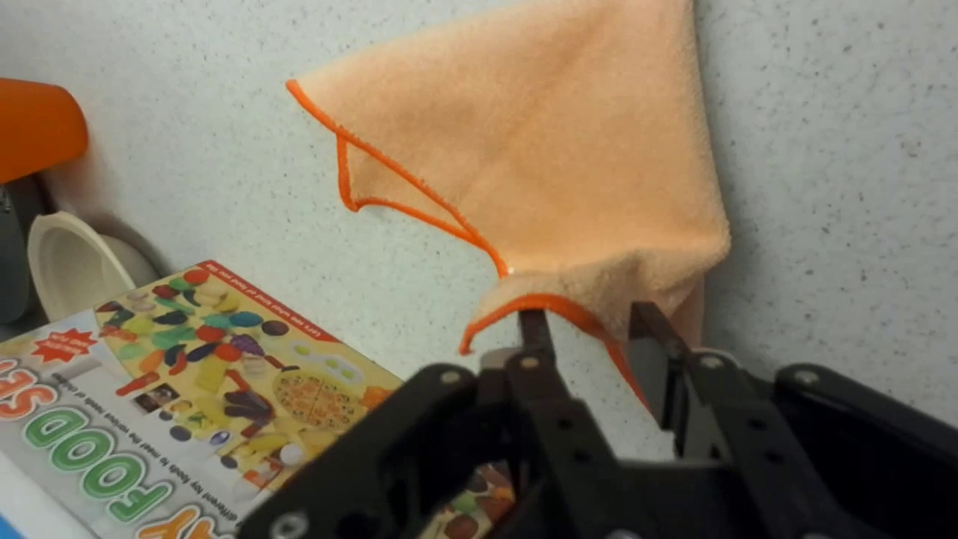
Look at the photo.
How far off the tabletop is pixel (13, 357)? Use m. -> 0.126 metres
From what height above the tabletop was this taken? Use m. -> 0.227 metres
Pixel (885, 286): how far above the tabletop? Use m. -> 0.000 metres
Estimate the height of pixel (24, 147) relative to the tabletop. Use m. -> 0.041 metres
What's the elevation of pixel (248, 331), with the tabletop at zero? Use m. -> 0.035 metres
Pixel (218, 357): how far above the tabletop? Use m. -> 0.061 metres
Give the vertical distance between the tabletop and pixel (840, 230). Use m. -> 0.000 metres
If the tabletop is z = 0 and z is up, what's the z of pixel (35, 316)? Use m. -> 0.023 metres
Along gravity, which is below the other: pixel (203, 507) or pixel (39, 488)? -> pixel (203, 507)
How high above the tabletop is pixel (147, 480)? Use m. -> 0.132 metres
